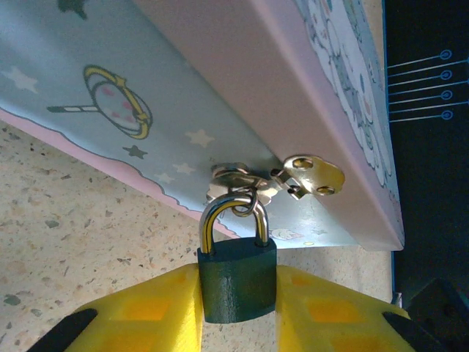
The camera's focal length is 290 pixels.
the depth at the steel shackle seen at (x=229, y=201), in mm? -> 84 mm.
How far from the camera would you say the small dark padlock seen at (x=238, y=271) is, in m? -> 0.08 m.
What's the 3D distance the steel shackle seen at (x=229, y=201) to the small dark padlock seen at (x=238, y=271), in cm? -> 2 cm.
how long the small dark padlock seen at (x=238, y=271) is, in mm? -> 38 mm.
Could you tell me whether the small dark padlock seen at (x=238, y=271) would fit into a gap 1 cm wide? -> No.
